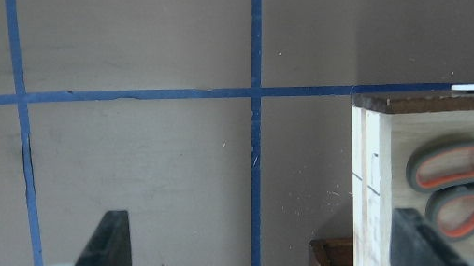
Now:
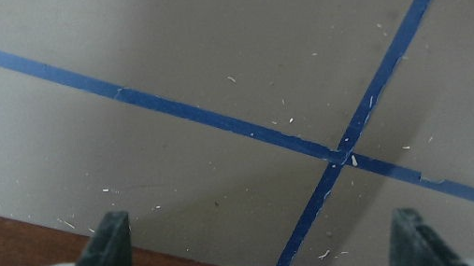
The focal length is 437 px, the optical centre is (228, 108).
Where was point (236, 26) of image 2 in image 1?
[407, 29]
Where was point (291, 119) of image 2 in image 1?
[452, 72]
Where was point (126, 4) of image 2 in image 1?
[347, 37]
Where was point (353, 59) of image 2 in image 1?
out of view
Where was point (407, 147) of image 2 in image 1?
out of view
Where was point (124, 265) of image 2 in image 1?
on the gripper
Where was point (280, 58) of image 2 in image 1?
[435, 39]
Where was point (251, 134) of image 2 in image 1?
[432, 89]
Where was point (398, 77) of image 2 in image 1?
out of view
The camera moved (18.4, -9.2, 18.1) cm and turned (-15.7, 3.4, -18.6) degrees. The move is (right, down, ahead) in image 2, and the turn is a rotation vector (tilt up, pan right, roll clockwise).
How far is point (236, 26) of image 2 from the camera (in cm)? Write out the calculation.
In image 1: (407, 29)
Lens distortion: small
With the camera's turn undone = (407, 29) rotated by (15.7, -3.4, 18.6) degrees = (425, -36)
Shift in x = 425 - 236 = 189 px
Pixels from centre = 425 - 228 = 197 px
Depth = (focal length * move right - pixels from centre * move ahead) / shift = (437 * 18.4 - 197 * 18.1) / 189 = (8040.8 - 3565.7) / 189 = 4475.1 / 189 = 23.7 cm
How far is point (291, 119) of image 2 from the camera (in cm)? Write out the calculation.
In image 1: (452, 72)
Lens distortion: small
With the camera's turn undone = (452, 72) rotated by (15.7, -3.4, 18.6) degrees = (447, 23)
Shift in x = 447 - 291 = 156 px
Pixels from centre = 447 - 228 = 219 px
Depth = (focal length * move right - pixels from centre * move ahead) / shift = (437 * 18.4 - 219 * 18.1) / 156 = (8040.8 - 3963.9) / 156 = 4076.9 / 156 = 26.1 cm
